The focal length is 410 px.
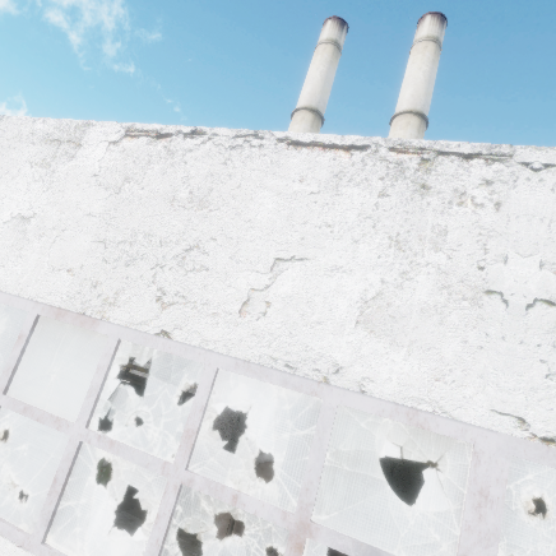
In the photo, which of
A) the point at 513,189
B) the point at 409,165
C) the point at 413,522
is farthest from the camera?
the point at 413,522

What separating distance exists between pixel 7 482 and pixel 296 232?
11443mm

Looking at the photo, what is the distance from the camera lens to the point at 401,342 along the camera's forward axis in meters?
3.93

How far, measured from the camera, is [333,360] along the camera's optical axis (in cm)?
401

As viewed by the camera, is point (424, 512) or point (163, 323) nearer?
point (163, 323)

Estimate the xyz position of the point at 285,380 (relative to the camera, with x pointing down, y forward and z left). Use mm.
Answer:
(1025, 4076, -58)

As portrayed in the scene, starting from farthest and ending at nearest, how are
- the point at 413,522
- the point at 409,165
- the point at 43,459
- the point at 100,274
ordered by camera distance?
the point at 413,522 → the point at 43,459 → the point at 100,274 → the point at 409,165

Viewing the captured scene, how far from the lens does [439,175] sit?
14.5 feet

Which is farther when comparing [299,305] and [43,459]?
[43,459]

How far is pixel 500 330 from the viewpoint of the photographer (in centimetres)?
378

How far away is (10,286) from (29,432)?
28.6 feet

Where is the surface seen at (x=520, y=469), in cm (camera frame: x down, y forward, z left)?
(844, 1867, -1059)

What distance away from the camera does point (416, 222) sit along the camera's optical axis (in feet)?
14.1

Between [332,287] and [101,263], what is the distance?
9.58 ft

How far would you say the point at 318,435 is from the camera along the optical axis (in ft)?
12.6

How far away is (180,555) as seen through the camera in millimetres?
11114

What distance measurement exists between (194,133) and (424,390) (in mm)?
4158

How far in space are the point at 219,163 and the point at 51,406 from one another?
34.3 ft

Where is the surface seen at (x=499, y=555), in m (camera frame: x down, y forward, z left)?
(6.39, 9.71, -5.05)

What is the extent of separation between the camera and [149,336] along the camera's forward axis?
4.58 m

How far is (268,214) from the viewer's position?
472 cm

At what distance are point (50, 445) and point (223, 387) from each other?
485 inches

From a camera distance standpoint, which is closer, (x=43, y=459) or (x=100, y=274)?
(x=100, y=274)
